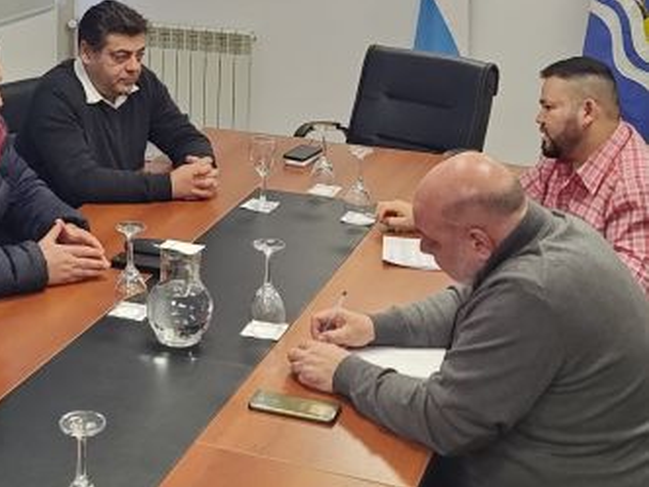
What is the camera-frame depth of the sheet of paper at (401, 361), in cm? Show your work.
Edge pixels: (359, 356), (443, 359)
Actual size across the view ≈ 17.3 cm
Size in the image = √((443 − 359)² + (359 − 356)²) = 84 px
Focal length ≈ 1250 px
Distance = focal length × actual size ÷ size in the image = 1250 × 17.3 ÷ 84 = 257.4 cm
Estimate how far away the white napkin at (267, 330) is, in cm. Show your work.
Edge pixels: (243, 328), (285, 332)
Actual size across the view ≈ 9.2 cm
Size in the image = √((285 − 243)² + (332 − 328)²) = 42 px
Distance = focal length × actual size ÷ size in the image = 1250 × 9.2 ÷ 42 = 273.8 cm
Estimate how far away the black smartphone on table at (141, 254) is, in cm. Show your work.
Edge pixels: (112, 258), (159, 258)
Actual size across the view ≈ 11.9 cm
Size in the image = 159 − 112 = 47 px
Distance = focal length × actual size ÷ size in the image = 1250 × 11.9 ÷ 47 = 316.5 cm
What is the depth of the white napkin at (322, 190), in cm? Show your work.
Edge pixels: (309, 188), (340, 192)
Actual size across the view ≈ 9.7 cm
Size in the image = √((340 − 309)² + (192 − 188)²) = 31 px
Distance = focal length × actual size ÷ size in the image = 1250 × 9.7 ÷ 31 = 391.1 cm
